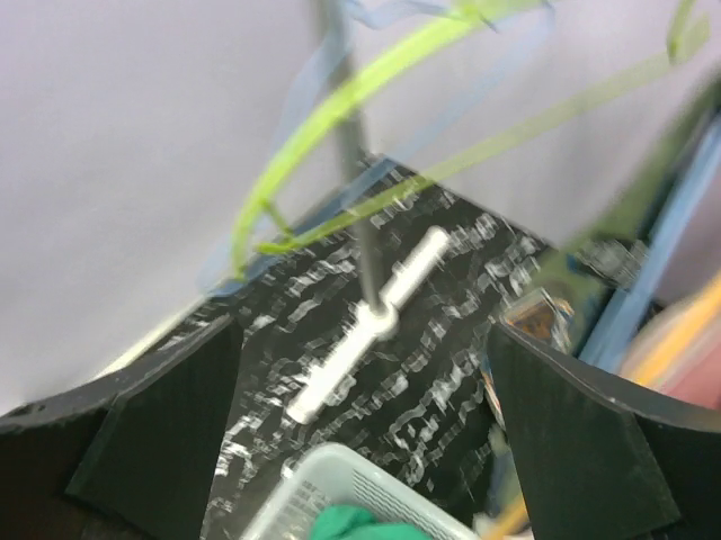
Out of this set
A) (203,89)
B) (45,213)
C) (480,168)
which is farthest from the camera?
(480,168)

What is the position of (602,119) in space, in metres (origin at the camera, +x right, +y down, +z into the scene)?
(0.278, -0.182, 0.512)

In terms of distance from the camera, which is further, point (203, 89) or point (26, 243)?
point (203, 89)

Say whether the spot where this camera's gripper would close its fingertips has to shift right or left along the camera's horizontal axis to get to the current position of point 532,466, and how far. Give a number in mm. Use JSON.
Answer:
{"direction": "right", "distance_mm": 44}

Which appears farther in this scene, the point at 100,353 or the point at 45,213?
the point at 100,353

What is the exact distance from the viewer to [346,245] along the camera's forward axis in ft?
2.537

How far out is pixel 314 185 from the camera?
0.879 meters

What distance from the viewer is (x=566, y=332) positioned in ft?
1.580

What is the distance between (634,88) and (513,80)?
0.148 metres

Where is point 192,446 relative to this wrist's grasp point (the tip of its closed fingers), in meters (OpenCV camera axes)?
(-0.041, 0.023, -0.040)

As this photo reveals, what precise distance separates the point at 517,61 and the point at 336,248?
15.70 inches

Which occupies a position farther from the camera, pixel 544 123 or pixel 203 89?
pixel 203 89

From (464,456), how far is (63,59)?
0.661 meters

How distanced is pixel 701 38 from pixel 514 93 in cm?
21.1

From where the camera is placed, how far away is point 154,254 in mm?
705

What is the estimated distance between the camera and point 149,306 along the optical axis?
29.58 inches

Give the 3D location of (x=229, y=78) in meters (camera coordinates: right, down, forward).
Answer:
(-0.197, -0.286, 0.636)

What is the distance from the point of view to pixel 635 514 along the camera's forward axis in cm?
6.9

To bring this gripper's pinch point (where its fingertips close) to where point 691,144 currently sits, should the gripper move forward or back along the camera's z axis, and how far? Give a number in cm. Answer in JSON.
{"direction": "forward", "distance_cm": 12.6}

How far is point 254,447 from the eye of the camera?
0.593m

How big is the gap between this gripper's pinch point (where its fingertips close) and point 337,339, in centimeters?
52.9

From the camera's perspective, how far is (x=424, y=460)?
0.556m

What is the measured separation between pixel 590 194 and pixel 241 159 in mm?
534

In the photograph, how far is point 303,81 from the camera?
0.732m

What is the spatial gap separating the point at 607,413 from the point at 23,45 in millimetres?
611

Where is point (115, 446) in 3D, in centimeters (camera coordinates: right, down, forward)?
(-4.4, 3.0, 7.7)

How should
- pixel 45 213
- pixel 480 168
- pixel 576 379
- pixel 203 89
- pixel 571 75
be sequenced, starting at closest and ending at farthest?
pixel 576 379 < pixel 571 75 < pixel 45 213 < pixel 203 89 < pixel 480 168
